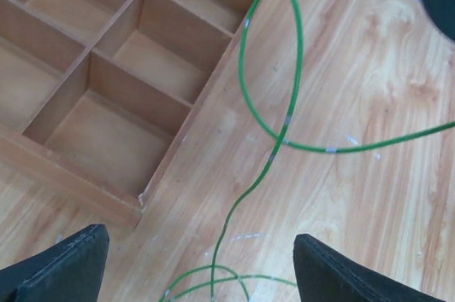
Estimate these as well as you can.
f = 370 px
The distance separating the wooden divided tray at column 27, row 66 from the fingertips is twenty-two centimetres.
